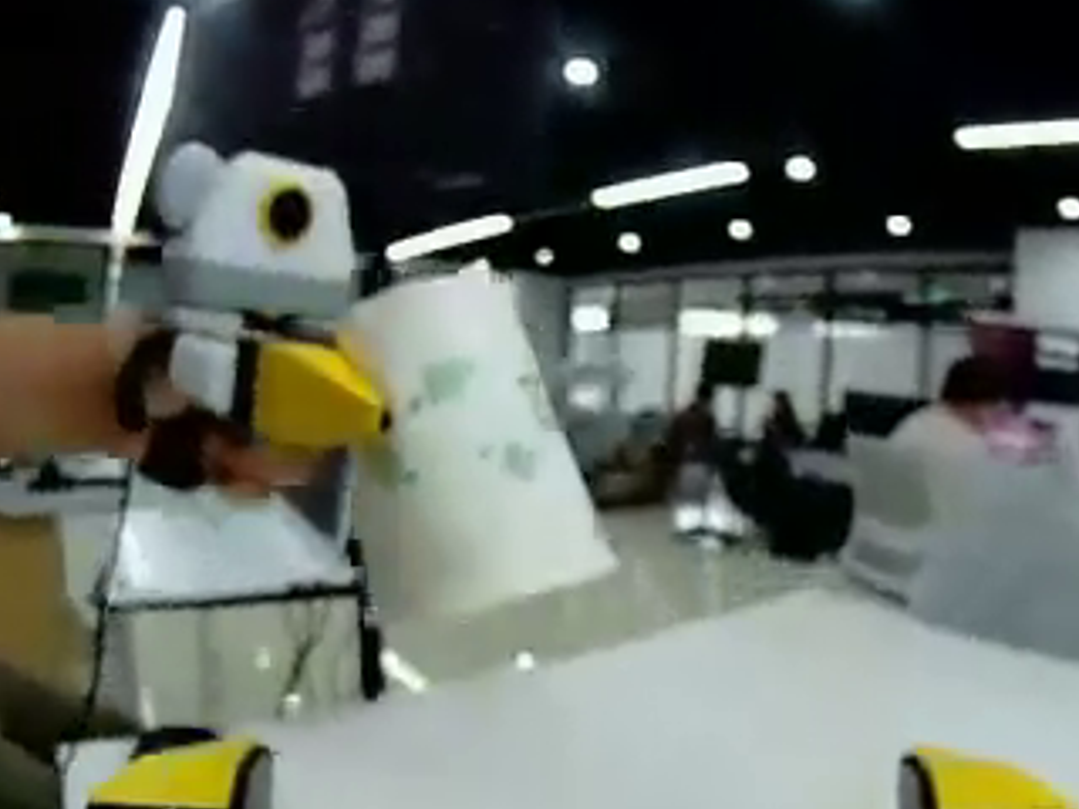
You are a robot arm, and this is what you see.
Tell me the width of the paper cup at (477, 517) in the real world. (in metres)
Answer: 0.051 metres, roughly.
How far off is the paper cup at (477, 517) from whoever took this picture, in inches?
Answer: It's 6.6 inches away.
